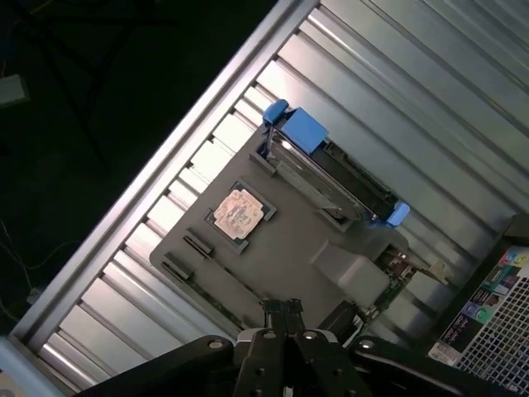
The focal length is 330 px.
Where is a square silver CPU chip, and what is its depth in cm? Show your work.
Pixel: (240, 212)
Edges: (224, 232), (253, 197)
Size in the image = sqrt((253 - 224)^2 + (232 - 197)^2) = 45 px
Physical size: about 4.9 cm
Distance from the camera = focal length * physical size / size in the image = 330 * 4.9 / 45 = 35.9 cm
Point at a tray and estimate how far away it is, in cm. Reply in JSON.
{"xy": [290, 247], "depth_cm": 36.2}
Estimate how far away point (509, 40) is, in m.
0.377
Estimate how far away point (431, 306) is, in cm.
37.5
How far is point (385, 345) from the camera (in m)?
0.098
